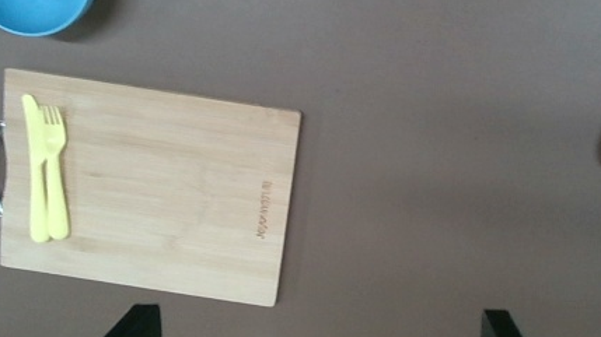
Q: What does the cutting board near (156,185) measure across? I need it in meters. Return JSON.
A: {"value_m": 0.329}
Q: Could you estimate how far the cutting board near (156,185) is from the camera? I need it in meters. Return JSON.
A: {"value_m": 0.620}
